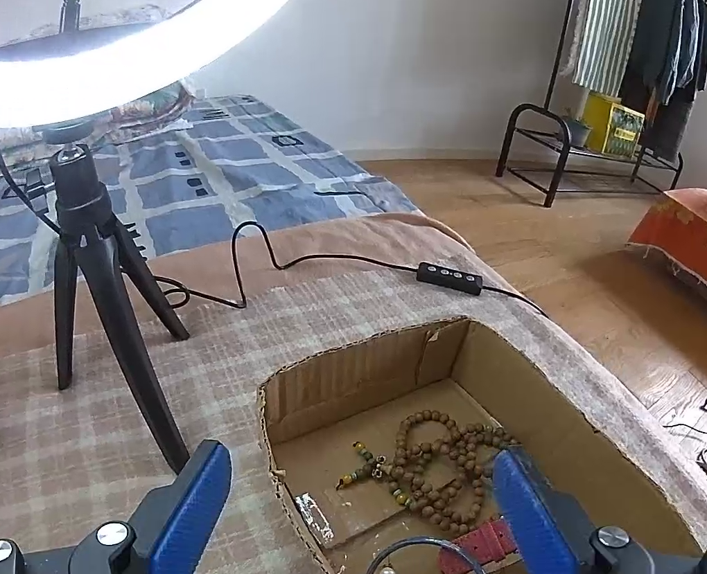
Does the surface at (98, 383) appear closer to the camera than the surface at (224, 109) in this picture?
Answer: yes
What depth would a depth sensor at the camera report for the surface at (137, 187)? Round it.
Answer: 25 in
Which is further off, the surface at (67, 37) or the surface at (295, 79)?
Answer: the surface at (295, 79)
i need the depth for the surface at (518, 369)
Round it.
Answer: 11 in
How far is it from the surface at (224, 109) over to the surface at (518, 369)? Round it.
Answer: 46 in
